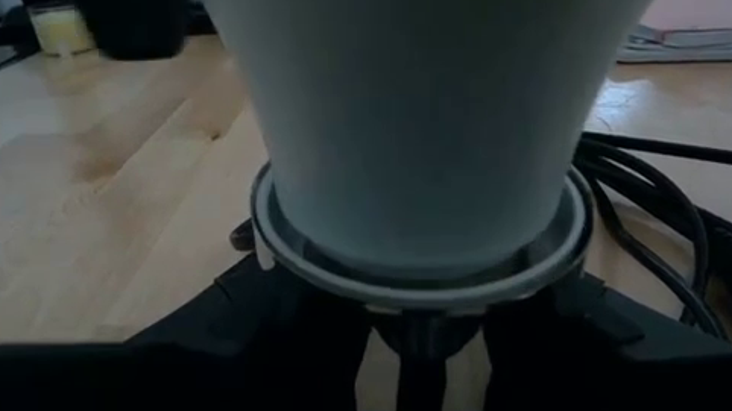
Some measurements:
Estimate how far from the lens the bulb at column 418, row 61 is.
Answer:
2 in from the camera.
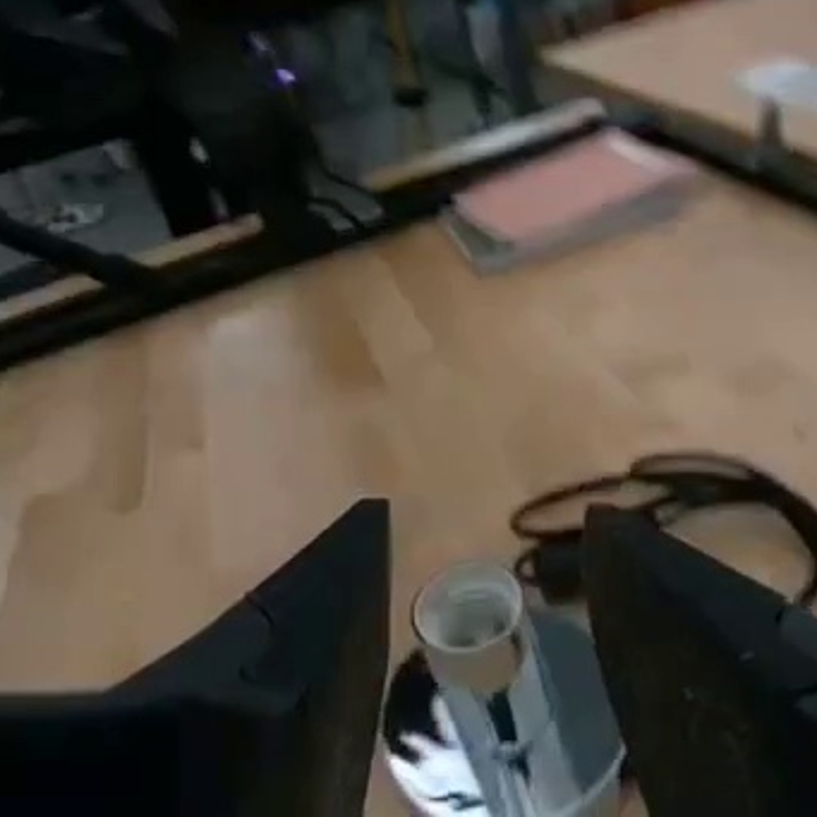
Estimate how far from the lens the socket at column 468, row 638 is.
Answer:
10 in from the camera.
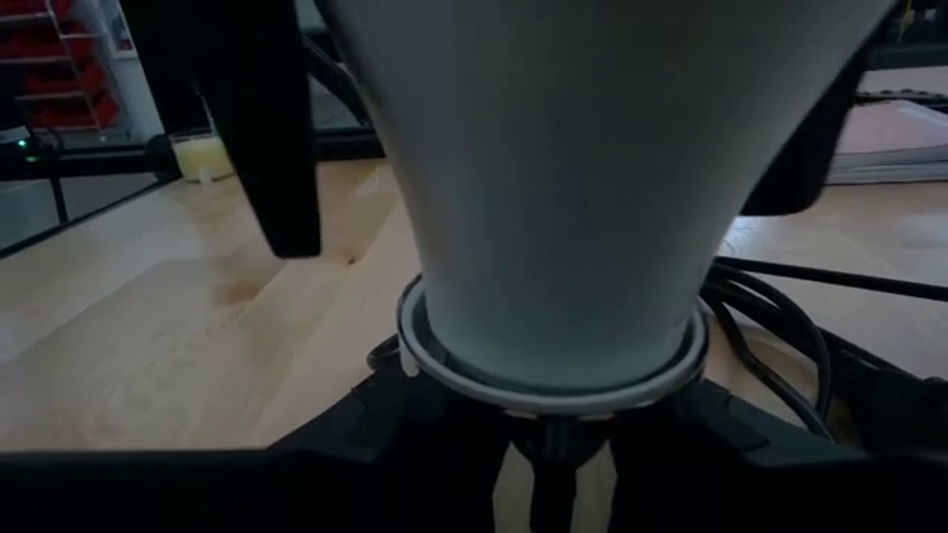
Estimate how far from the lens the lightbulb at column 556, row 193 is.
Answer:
2 in from the camera.
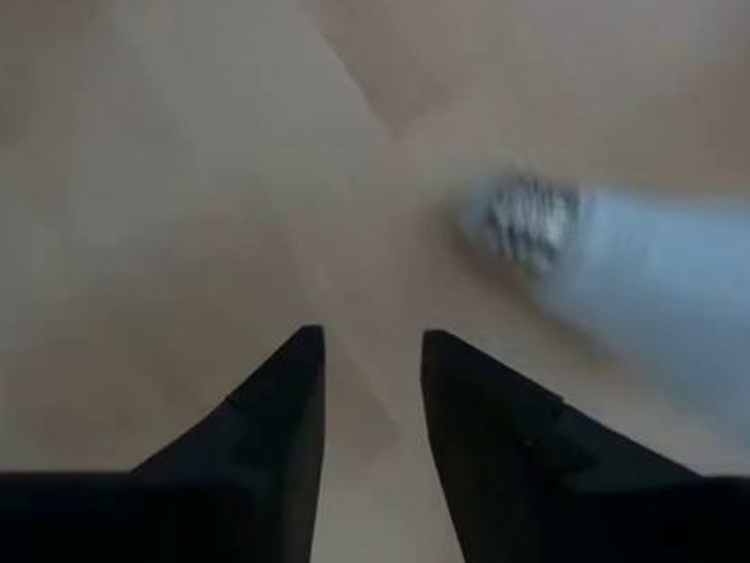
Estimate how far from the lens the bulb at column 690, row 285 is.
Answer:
6 in from the camera.
